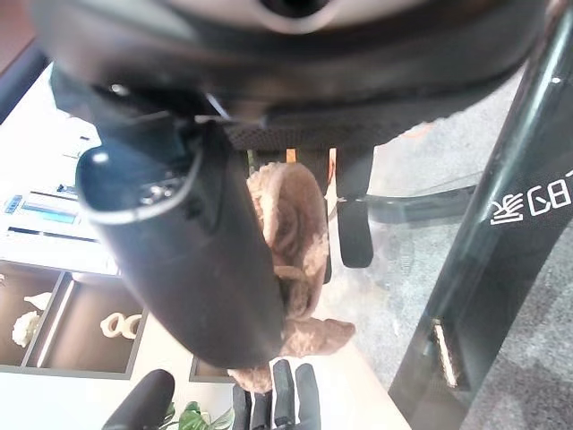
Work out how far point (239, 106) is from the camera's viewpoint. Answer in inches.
It's about 2.1 inches away.
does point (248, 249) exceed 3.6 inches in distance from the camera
No.
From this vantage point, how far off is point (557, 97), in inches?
Looks like 8.2 inches.
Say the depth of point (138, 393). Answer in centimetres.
It's about 13.9 centimetres away.
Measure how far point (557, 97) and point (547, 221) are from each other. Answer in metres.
roughly 0.100 metres
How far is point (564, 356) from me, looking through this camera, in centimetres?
About 18.7 centimetres.
